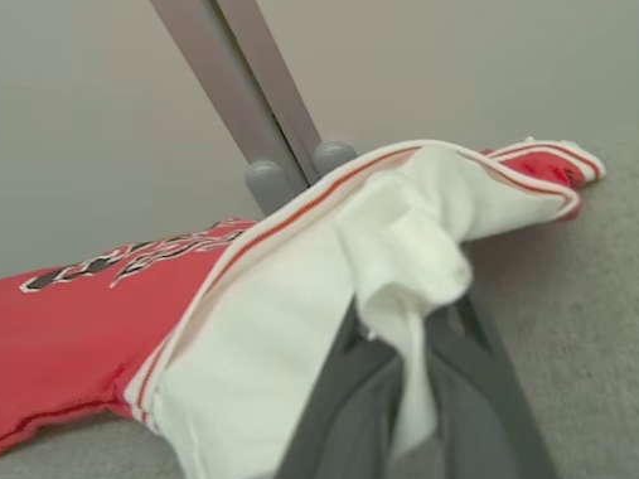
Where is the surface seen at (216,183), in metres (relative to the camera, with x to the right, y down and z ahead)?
(-0.097, -0.054, 0.605)

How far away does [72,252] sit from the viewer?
2.239 feet

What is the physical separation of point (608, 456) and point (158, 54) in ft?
1.553

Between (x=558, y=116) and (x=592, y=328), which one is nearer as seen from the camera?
(x=592, y=328)

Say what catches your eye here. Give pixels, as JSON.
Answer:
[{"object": "bunched white sleeve", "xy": [295, 310]}]

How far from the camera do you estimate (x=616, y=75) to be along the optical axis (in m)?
0.482

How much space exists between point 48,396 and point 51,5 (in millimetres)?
384

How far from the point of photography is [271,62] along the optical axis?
0.520 m

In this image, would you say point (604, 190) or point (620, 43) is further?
point (620, 43)

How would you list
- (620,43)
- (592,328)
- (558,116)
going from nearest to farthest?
(592,328), (620,43), (558,116)

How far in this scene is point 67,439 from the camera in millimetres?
217

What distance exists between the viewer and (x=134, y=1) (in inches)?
19.43

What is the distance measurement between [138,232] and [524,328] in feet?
1.753

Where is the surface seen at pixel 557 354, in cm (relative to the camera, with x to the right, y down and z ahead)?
(6.7, 3.3, 17.0)

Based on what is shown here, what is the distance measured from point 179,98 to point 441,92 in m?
0.225

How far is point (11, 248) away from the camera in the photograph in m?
0.692

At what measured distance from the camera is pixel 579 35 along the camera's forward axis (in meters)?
0.465

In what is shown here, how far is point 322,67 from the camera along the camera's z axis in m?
0.515
